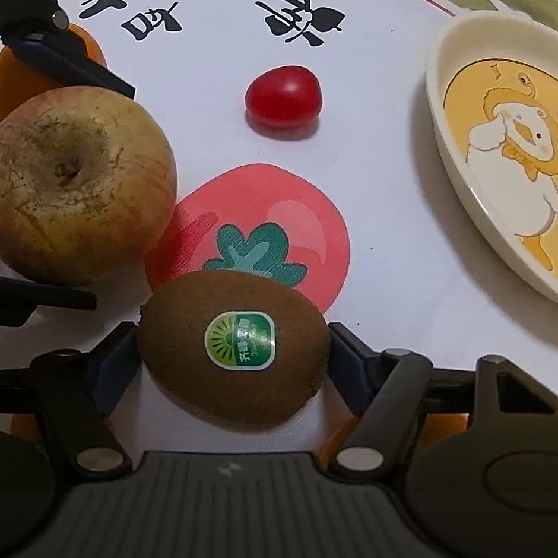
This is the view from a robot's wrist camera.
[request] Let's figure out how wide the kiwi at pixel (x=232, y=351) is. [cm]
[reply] 5.6 centimeters.
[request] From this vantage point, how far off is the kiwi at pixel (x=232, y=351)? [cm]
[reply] 11.5 centimeters.
